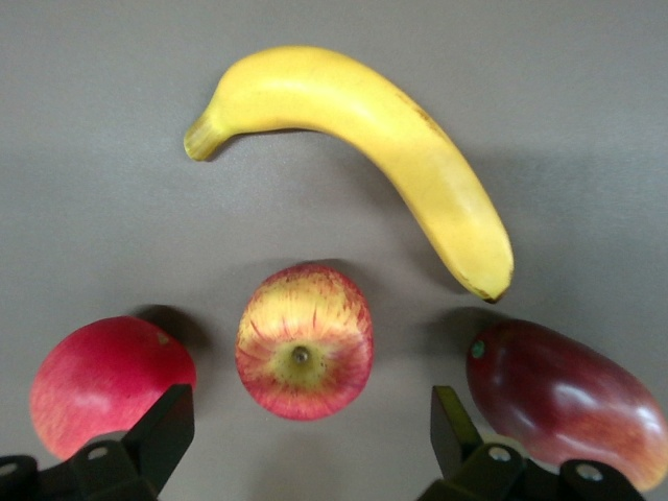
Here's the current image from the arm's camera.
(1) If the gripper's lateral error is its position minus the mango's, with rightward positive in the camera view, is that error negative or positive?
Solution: Negative
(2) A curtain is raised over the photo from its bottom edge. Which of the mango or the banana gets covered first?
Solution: The mango
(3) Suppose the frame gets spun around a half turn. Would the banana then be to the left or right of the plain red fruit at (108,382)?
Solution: Left
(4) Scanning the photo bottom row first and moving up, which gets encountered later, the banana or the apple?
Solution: The banana
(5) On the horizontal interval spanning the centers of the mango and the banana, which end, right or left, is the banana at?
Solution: Left
